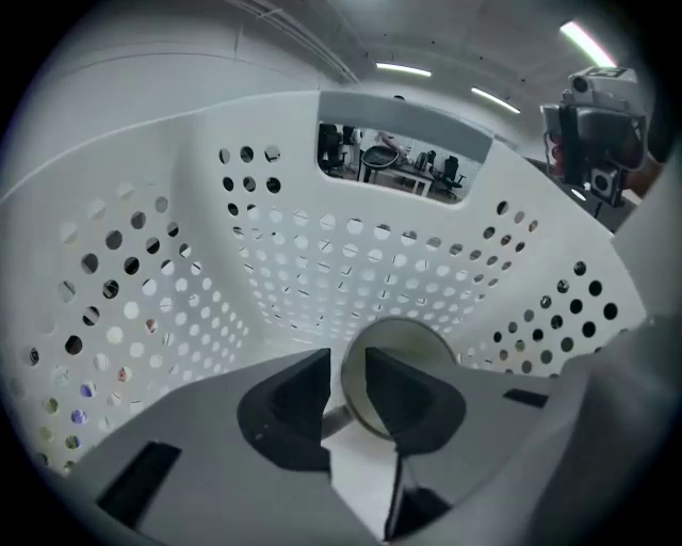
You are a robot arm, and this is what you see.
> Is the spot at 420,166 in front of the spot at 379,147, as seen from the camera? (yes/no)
No.
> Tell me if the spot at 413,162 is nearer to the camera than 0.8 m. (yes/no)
No.
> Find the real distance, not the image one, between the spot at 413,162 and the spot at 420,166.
0.19 m.
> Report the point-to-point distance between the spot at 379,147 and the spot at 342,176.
2.16 m.
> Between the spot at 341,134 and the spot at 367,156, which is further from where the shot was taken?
The spot at 341,134.
